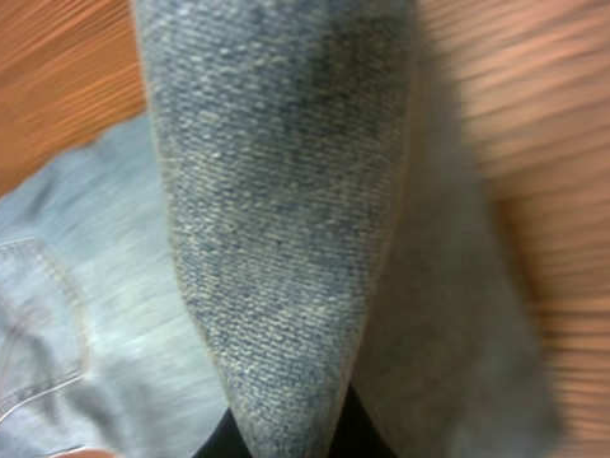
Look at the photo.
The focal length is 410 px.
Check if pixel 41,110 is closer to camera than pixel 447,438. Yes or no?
No
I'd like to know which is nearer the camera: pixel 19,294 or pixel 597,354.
Pixel 597,354 sits closer.
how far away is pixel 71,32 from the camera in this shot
Pixel 71,32 sits about 26.4 centimeters away.
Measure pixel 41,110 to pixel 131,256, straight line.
Approximately 12.5 centimeters.
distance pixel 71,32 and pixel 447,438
My estimate is 33.5 centimeters.
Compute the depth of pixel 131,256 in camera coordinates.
28.1 centimeters.
